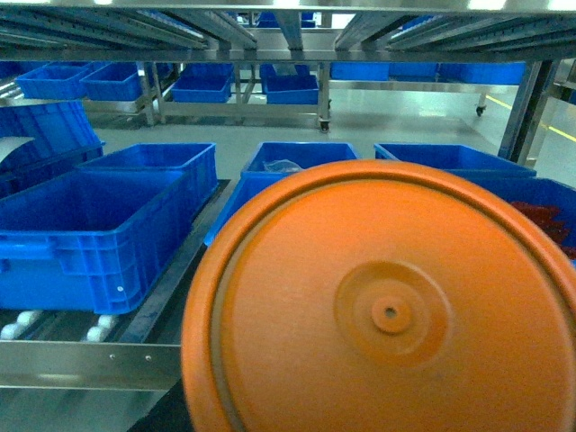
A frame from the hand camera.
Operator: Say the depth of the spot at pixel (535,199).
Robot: I'd say 37.8 in.
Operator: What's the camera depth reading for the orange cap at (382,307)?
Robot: Somewhere near 4.5 in.
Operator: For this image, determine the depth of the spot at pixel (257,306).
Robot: Roughly 4.7 in from the viewpoint.
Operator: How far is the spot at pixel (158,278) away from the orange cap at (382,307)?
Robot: 27.9 in
